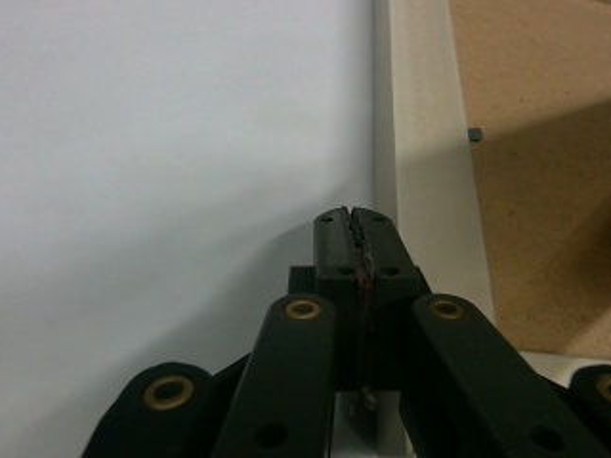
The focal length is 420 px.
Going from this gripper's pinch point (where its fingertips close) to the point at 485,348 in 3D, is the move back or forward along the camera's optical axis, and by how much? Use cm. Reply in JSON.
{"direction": "back", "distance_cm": 5.2}

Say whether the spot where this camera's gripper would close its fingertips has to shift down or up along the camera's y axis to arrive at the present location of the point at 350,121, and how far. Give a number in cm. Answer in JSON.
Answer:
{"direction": "up", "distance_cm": 4.9}

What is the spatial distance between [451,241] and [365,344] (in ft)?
0.190

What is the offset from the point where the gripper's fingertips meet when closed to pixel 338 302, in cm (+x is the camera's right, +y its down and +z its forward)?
(-0.5, 0.6, -3.5)

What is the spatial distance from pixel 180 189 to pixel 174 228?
0.54 inches

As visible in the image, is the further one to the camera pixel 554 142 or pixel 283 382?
pixel 554 142

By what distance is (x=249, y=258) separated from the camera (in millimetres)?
131

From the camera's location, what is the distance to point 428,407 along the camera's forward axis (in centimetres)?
6.7

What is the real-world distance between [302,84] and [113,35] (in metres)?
0.074

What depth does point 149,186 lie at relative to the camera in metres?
0.136

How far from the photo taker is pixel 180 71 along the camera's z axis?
156 millimetres

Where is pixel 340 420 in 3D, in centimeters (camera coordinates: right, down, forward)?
(0.8, 4.2, 9.1)

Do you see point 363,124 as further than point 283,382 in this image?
Yes

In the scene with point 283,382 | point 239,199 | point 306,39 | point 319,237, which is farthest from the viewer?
point 306,39

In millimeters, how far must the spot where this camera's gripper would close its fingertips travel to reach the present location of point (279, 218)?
33

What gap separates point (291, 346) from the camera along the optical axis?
0.211 feet

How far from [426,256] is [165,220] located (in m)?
0.081

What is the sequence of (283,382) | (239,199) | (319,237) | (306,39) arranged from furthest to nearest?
1. (306,39)
2. (239,199)
3. (319,237)
4. (283,382)

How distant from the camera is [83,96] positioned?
14.5 cm

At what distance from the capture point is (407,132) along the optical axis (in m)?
0.143

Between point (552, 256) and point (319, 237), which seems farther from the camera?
point (552, 256)

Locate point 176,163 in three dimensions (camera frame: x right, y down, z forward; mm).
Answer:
(-43, -22, 141)

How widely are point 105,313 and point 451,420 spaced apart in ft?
0.319

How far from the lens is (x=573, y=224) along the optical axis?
6.32 inches

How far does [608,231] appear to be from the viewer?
161 millimetres

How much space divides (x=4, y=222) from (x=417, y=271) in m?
0.120

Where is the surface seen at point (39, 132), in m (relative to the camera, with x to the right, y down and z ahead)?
(-0.088, -0.032, 0.137)
